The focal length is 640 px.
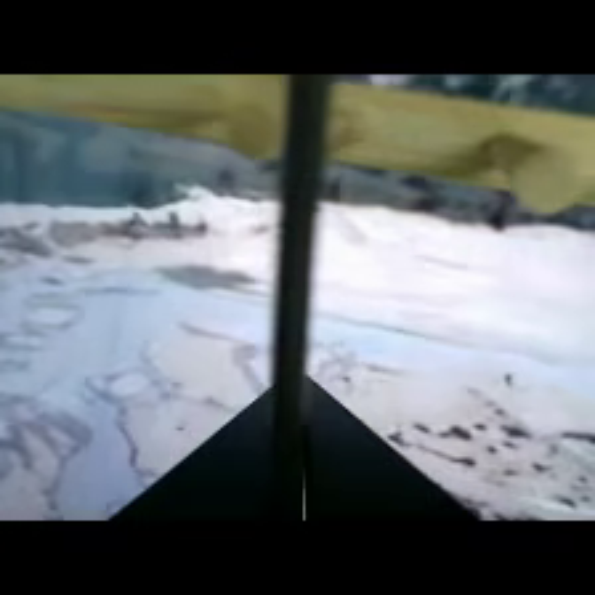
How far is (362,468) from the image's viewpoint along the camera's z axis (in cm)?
7.5

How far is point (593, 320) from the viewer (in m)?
0.184

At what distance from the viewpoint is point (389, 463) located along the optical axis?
76mm
